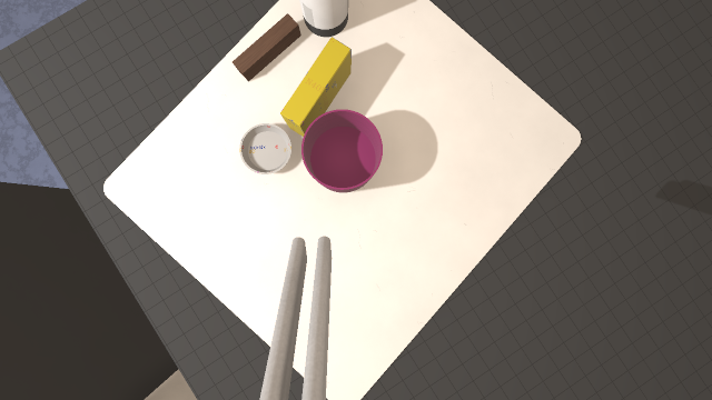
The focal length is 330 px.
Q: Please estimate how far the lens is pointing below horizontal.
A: about 87 deg
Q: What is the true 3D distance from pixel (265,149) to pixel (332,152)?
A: about 73 mm
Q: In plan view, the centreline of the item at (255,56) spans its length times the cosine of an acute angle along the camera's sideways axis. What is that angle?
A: about 43 deg
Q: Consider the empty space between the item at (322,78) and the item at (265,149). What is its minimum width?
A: about 7 mm
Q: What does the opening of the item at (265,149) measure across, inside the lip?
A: about 50 mm
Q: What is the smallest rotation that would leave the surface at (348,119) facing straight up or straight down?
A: about 88 deg
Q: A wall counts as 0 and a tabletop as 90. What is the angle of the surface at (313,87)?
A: about 90 deg
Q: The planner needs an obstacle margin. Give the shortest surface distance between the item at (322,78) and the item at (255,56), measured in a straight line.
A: about 48 mm
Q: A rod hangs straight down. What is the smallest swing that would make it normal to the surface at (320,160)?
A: about 0 deg
